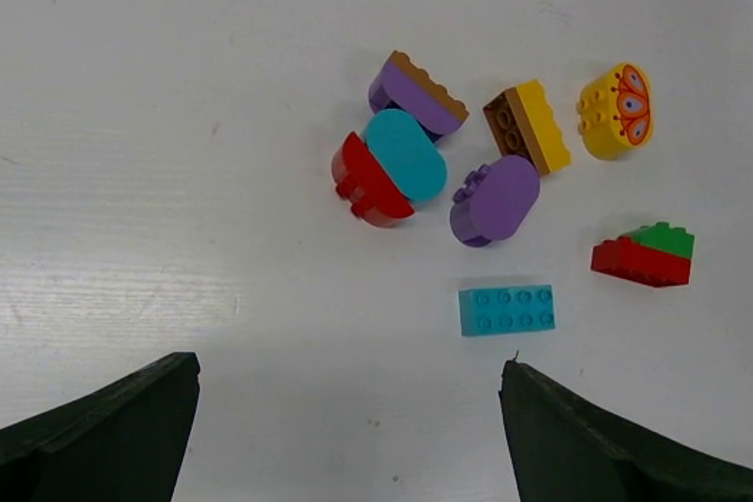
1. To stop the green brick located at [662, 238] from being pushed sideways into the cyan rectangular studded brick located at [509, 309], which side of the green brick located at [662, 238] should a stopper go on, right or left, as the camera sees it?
left
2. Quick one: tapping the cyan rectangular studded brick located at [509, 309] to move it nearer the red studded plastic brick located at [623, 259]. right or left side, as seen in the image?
left
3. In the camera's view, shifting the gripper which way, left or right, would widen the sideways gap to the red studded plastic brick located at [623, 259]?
left
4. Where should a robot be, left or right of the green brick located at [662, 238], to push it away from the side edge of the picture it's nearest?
right
